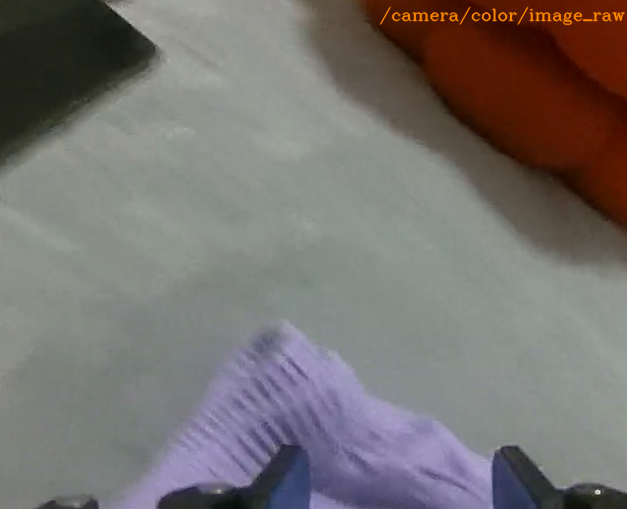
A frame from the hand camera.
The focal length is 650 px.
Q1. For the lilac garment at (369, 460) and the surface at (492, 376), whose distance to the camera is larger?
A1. surface at (492, 376)

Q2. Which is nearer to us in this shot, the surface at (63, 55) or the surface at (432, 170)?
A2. surface at (63, 55)

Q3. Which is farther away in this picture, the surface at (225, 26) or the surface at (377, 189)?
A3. surface at (225, 26)

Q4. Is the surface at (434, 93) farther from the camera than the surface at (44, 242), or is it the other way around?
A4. surface at (434, 93)

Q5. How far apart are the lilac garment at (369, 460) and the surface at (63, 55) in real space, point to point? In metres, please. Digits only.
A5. 0.206

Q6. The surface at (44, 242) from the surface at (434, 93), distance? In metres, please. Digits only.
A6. 0.322

